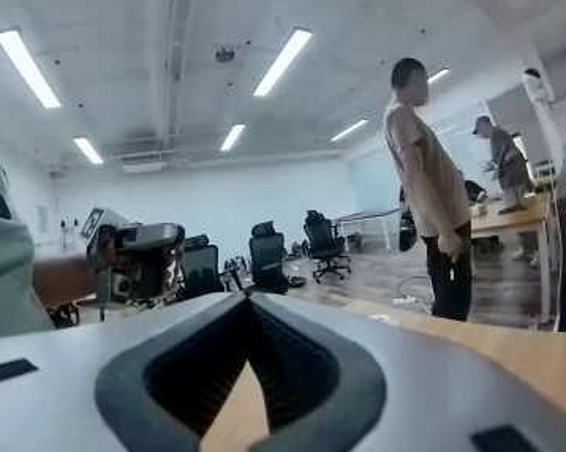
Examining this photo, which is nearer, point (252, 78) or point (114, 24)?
point (114, 24)

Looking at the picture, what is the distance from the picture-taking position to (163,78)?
8.674ft

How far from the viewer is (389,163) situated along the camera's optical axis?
19.356 feet

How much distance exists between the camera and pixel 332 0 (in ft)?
7.460

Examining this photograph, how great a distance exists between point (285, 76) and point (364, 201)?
4.175 metres

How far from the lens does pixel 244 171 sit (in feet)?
19.059

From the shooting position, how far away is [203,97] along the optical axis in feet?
12.379

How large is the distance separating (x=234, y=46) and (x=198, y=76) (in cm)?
87.7

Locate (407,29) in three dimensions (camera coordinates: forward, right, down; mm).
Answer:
(3050, 2254, -3208)

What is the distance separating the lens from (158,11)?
62.01 inches

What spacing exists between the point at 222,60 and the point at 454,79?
16.319 ft

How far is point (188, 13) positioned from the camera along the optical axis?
5.782 ft

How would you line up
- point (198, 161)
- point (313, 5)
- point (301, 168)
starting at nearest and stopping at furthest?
point (313, 5), point (198, 161), point (301, 168)

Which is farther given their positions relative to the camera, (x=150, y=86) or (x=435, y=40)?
(x=435, y=40)

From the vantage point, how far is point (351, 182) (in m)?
6.936

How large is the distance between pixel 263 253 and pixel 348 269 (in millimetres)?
1872

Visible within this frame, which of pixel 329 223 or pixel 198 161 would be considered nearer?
pixel 329 223

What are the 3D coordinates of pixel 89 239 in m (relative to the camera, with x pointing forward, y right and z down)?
(0.291, -0.284, 0.031)

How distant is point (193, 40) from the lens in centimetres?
236.1

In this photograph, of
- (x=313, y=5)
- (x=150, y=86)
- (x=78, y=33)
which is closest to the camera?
(x=78, y=33)

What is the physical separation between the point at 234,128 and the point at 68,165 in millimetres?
3779

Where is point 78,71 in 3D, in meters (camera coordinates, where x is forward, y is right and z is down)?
(1.988, -2.622, -1.902)

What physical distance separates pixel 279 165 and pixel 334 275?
10.916ft
